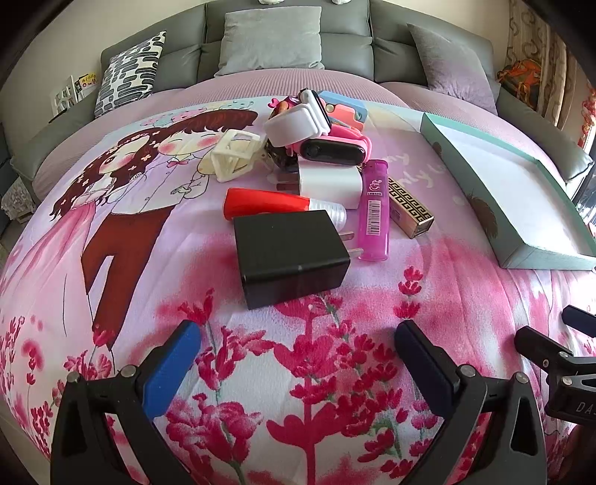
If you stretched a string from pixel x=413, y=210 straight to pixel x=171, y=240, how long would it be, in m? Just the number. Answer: 0.167
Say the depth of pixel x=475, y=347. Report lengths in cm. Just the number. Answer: 9.1
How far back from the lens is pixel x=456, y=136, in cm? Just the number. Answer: 24.1
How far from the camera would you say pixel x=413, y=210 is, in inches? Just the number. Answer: 5.6
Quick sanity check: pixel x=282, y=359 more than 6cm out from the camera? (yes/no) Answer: Yes
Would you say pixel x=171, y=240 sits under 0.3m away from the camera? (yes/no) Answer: Yes
